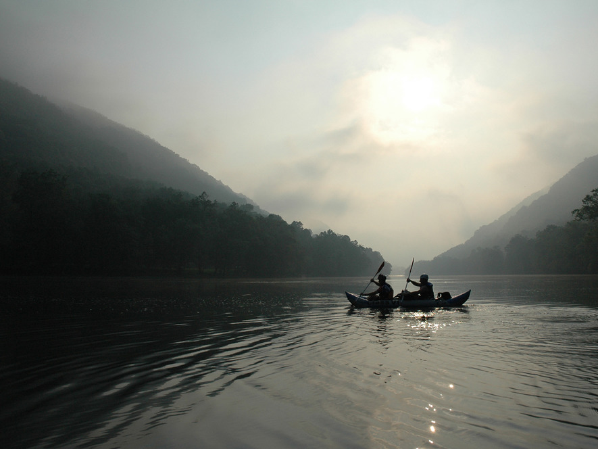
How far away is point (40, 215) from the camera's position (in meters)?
71.2

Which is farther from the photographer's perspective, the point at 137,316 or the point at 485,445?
the point at 137,316

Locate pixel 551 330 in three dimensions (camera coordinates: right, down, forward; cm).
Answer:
(859, 360, 1359)

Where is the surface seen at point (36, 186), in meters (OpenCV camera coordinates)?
(-46.08, -6.69, 73.04)

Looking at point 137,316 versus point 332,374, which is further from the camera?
point 137,316

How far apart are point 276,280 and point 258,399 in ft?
240

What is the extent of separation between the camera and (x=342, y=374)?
8.14 m

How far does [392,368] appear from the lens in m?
8.61

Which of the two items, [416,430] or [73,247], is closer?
[416,430]

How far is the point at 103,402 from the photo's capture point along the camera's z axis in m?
6.52

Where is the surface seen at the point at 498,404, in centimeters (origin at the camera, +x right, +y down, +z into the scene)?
(306, 276, 617)

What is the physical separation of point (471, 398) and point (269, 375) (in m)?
3.78

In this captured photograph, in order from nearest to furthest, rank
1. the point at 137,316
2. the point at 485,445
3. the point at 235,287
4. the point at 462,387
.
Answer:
the point at 485,445 → the point at 462,387 → the point at 137,316 → the point at 235,287

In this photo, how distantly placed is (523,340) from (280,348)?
7111 millimetres

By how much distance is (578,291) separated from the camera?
116 feet

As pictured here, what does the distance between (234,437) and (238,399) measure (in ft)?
5.10

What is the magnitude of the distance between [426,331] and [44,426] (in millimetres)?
11999

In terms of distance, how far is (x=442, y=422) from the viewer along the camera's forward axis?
543 cm

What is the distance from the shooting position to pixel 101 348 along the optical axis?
10966 mm

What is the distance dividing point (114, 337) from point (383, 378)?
8747mm

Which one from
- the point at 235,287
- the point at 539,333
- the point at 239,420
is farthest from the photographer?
the point at 235,287

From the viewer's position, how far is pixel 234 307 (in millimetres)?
22985

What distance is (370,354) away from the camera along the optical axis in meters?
10.2
